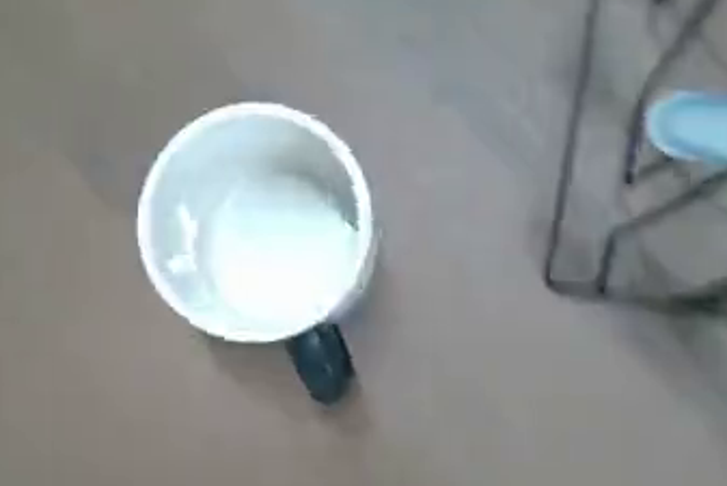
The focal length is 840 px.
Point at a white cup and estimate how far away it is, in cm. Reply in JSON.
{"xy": [253, 221], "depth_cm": 41.9}
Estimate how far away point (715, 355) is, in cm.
37.8
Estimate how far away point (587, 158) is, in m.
0.396
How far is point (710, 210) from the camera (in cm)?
38.4
